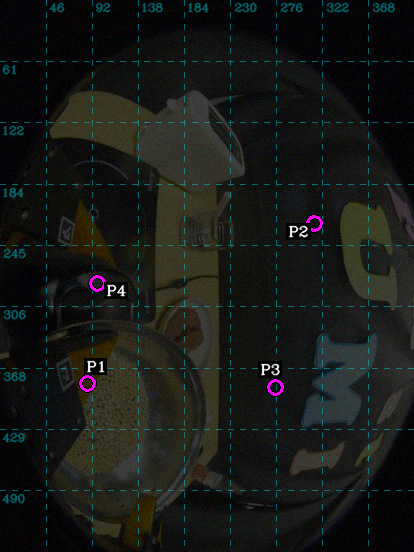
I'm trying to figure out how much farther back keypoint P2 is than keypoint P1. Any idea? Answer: 369 mm
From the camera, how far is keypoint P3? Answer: 490 mm
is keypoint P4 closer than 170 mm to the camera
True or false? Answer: true
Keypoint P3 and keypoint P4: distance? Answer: 631 mm
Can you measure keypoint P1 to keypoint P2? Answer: 614 mm
